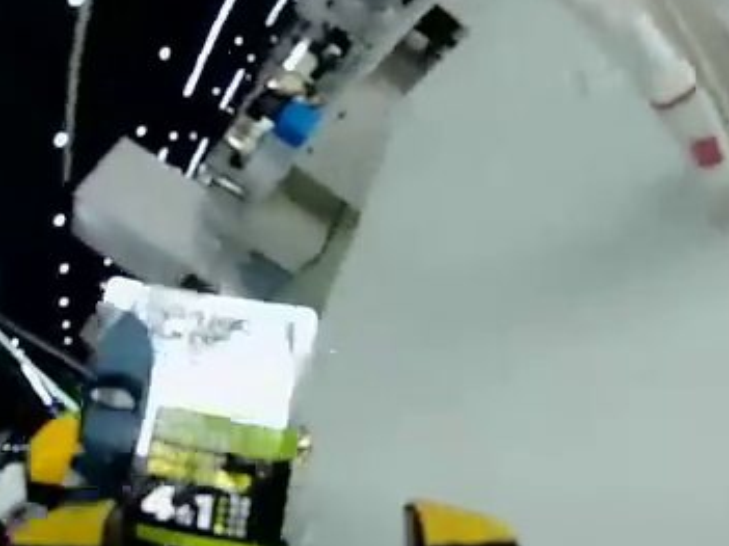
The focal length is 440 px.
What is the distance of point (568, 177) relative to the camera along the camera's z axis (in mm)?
312

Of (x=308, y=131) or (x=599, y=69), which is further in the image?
(x=308, y=131)

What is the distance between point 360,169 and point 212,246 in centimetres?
205.5

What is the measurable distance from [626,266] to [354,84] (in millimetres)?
2509

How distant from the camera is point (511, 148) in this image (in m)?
0.42

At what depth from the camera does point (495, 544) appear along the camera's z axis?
0.08 m

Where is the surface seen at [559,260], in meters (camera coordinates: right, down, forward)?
(0.133, -0.011, 0.274)

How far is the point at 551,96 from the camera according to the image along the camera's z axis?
0.40 m

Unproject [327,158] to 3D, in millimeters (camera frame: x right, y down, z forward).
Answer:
(-226, -760, 2827)

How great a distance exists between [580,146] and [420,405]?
24.4 centimetres

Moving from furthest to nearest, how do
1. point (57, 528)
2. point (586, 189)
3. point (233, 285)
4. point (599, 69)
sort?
point (233, 285)
point (599, 69)
point (586, 189)
point (57, 528)

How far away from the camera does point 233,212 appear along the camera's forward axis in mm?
3712

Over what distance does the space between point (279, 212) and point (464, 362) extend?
3366 mm

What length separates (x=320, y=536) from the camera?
0.29m

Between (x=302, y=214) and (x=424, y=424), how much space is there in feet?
11.10

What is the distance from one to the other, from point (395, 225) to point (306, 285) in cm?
296.5

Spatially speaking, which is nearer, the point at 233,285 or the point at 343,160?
the point at 343,160

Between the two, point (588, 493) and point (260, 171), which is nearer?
point (588, 493)

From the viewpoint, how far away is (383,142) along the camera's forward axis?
2.62m

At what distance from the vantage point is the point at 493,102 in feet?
1.73

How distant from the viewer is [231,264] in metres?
4.19

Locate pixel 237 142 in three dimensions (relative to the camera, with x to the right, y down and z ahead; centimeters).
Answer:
(-144.4, -159.0, 488.2)

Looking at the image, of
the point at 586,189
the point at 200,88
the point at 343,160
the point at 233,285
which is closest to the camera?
the point at 586,189
